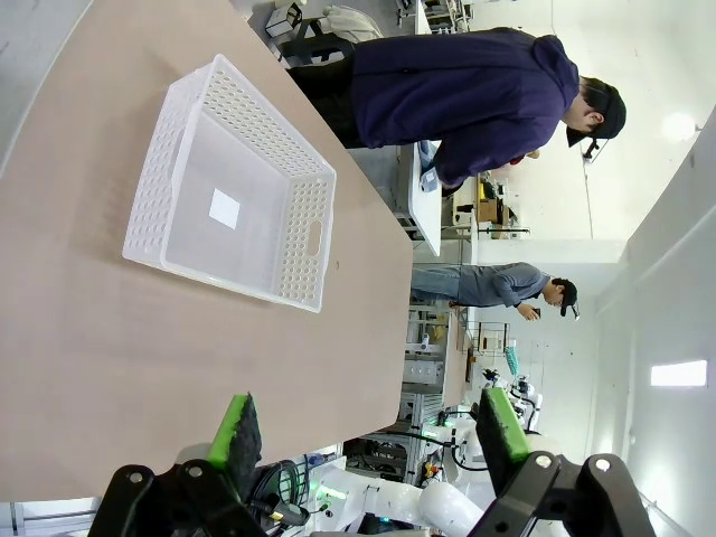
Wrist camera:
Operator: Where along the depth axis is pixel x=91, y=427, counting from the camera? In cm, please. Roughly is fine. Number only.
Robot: 29
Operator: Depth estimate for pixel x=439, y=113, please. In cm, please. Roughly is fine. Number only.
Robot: 97
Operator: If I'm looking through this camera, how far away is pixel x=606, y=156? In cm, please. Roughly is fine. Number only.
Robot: 349
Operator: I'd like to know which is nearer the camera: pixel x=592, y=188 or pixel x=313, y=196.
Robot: pixel x=313, y=196
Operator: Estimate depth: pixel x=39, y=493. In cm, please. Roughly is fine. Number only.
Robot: 22
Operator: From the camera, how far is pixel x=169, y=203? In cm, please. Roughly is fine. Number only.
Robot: 30
